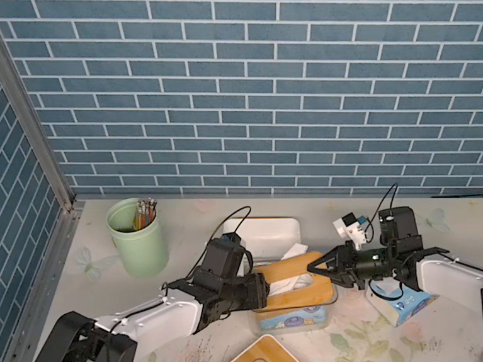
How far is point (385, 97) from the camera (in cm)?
104.0
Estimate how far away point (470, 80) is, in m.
1.008
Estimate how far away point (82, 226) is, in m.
1.177
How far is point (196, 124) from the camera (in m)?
1.093
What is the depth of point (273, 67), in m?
0.984
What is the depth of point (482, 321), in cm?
58.3
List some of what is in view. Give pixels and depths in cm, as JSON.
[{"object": "bundle of coloured pencils", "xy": [145, 209], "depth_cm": 95.8}]
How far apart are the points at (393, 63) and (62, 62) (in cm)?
69.3
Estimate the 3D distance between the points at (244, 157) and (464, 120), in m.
0.534
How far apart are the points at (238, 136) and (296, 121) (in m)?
0.145
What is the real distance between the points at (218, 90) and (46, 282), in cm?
60.4
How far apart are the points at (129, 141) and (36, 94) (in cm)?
21.9
